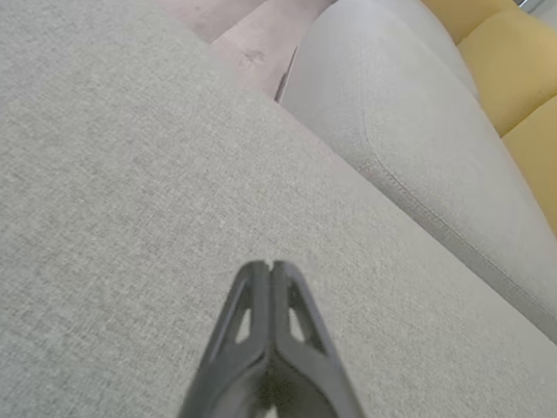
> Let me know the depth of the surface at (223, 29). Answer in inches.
I'd estimate 59.7 in.
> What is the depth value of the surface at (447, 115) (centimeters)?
The surface at (447, 115) sits about 90.6 cm away.
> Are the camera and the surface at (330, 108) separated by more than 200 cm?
nope
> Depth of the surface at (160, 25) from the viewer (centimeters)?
I'd estimate 35.9 cm.
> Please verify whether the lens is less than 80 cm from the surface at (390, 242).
yep
